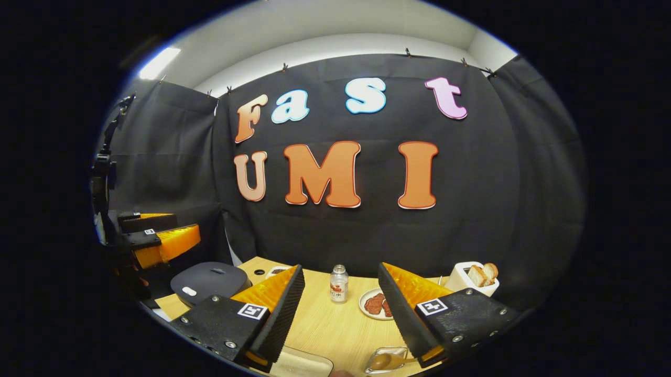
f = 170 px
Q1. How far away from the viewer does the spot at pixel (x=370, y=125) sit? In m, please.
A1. I'd say 0.670 m.

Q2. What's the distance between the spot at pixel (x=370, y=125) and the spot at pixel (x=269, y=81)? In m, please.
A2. approx 0.747 m

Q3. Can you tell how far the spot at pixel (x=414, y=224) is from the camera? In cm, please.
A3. It's roughly 65.4 cm from the lens.

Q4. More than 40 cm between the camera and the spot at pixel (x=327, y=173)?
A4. yes

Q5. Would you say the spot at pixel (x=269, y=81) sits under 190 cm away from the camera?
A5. yes

